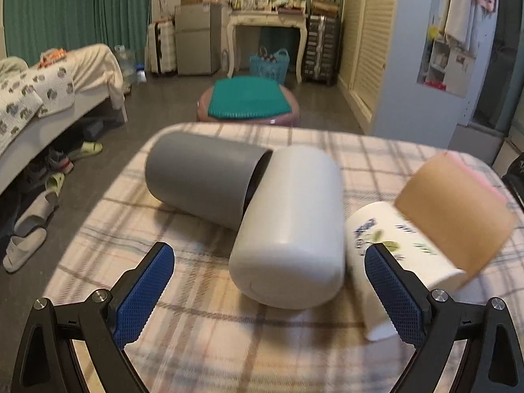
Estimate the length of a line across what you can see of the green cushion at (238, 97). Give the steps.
Actual size ~ 18.3 cm
Edges: (211, 99), (284, 96)
Size in the image = sqrt((284 - 211)**2 + (99 - 96)**2) = 73 px
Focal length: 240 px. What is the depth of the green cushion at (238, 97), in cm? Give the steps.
Distance = focal length * actual size / size in the image = 240 * 18.3 / 73 = 60.2 cm
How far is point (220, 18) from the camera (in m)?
2.172
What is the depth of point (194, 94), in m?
1.918
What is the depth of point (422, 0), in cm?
79.3
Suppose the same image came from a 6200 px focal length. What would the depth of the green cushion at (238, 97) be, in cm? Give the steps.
Distance = focal length * actual size / size in the image = 6200 * 18.3 / 73 = 1554.2 cm
